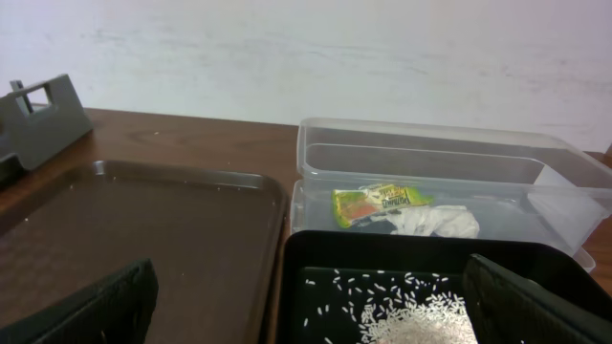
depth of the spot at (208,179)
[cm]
Roughly 42.7 cm.
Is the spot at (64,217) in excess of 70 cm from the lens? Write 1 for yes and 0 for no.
0
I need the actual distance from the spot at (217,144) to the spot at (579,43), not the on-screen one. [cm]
Roughly 63.2 cm.
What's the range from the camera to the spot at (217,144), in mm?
Roughly 534 mm.
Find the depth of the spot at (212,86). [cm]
Roughly 60.0 cm.
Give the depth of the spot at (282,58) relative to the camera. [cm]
Roughly 56.5 cm.
